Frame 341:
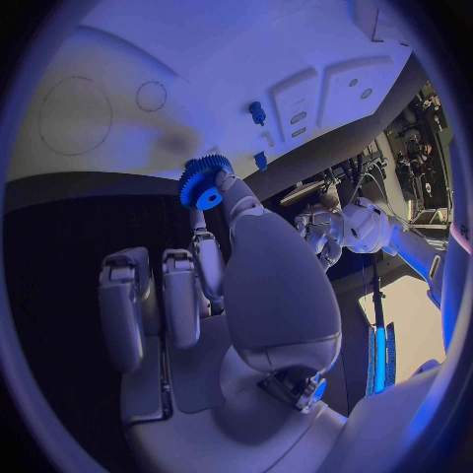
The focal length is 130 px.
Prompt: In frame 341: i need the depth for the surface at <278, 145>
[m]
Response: 0.209

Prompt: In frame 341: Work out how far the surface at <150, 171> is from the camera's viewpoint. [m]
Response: 0.143

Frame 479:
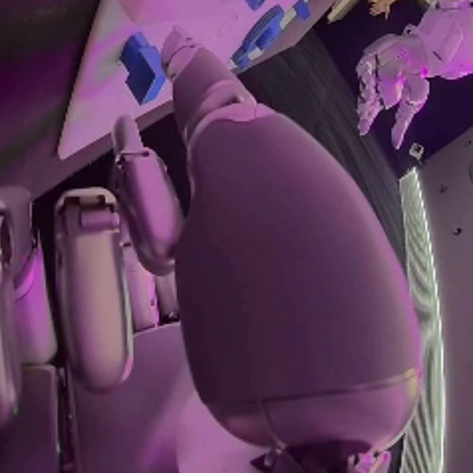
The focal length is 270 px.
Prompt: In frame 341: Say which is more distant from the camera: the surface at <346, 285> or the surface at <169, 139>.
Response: surface at <346, 285>

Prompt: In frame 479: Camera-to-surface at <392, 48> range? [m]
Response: 0.320

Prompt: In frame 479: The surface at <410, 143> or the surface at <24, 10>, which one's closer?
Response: surface at <24, 10>

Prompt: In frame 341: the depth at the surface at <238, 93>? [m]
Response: 0.096

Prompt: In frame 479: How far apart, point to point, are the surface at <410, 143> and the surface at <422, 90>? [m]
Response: 2.669

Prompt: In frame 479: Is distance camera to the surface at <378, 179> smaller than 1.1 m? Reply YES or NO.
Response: NO

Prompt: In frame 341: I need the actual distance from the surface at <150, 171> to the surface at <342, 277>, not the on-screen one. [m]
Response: 3.331

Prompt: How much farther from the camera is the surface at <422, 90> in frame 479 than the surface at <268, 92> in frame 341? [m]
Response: 0.219

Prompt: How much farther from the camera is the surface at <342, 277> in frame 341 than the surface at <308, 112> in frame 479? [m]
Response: 0.775

